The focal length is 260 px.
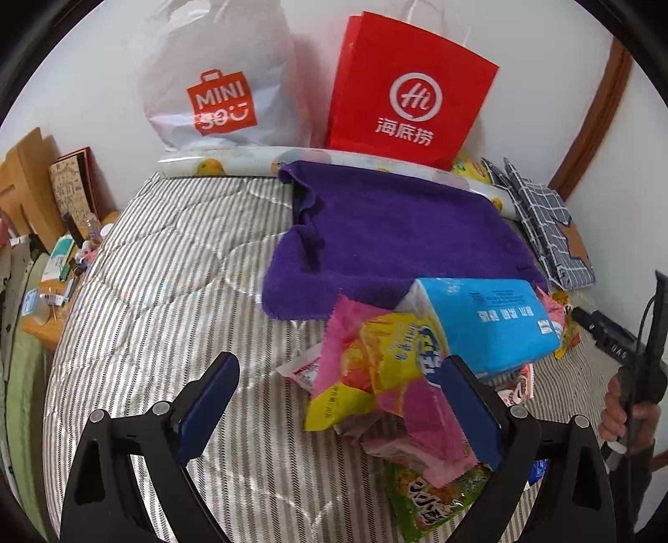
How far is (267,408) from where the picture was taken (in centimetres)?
16.2

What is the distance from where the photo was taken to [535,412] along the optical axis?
7.40 inches

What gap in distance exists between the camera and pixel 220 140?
0.969 feet

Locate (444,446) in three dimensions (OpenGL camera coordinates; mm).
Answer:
(55, -84, -106)

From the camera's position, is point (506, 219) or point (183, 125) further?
point (506, 219)

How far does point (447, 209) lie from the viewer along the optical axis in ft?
1.24

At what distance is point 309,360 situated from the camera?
183 mm

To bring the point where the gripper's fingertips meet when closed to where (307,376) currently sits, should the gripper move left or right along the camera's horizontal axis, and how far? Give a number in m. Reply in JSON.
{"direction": "left", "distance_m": 0.023}

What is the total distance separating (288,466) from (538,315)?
0.25 metres

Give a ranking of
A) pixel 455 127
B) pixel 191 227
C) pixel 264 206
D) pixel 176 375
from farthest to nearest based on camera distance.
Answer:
pixel 455 127 > pixel 264 206 > pixel 191 227 > pixel 176 375

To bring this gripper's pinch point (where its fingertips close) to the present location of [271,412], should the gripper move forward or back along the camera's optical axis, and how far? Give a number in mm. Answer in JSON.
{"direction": "forward", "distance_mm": 29}

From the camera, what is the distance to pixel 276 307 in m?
0.20

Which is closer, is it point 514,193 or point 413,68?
point 413,68

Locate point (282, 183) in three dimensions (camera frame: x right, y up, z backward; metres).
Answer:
(-0.081, 0.143, -0.338)

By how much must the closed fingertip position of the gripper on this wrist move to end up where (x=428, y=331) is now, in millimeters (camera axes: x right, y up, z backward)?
(52, 8, -11)

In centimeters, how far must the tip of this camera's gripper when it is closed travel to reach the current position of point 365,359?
1.5

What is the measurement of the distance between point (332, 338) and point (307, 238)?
110 mm

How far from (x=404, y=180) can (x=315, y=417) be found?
341 millimetres

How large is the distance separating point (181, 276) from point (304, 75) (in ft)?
1.30

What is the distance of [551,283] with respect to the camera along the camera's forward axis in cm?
34.6

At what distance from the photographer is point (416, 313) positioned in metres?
0.19

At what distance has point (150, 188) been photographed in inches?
11.15

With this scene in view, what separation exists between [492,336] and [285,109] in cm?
35.9

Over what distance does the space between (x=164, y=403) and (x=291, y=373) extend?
0.12 meters

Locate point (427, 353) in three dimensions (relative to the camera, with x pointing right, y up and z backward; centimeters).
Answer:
(4.7, -3.6, -12.8)

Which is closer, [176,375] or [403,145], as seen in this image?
[176,375]

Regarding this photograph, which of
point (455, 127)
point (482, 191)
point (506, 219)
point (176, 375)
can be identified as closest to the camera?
point (176, 375)
